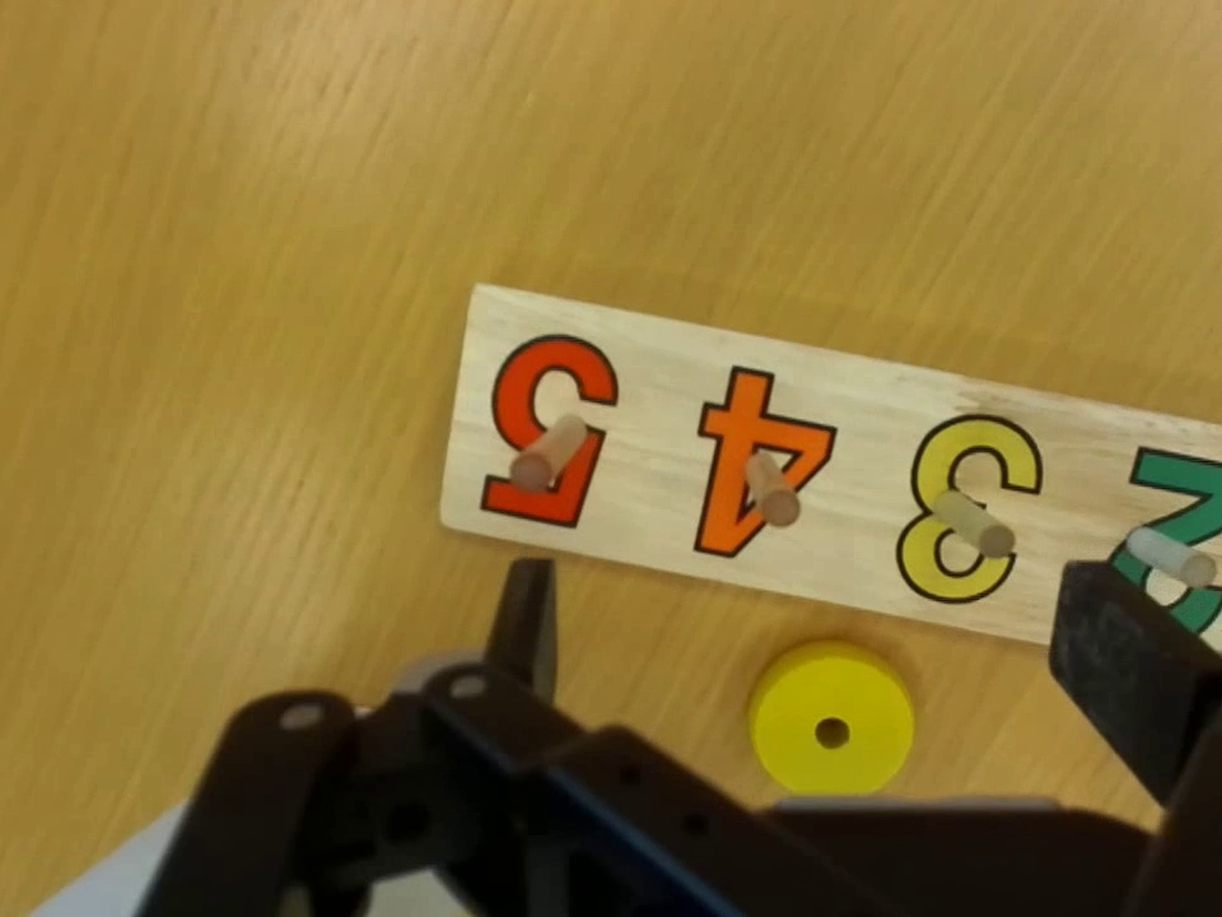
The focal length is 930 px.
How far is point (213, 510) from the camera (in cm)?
21.9
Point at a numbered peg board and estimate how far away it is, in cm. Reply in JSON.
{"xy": [881, 431], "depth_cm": 19.6}
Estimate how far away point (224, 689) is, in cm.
22.7
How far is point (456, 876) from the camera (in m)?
0.113
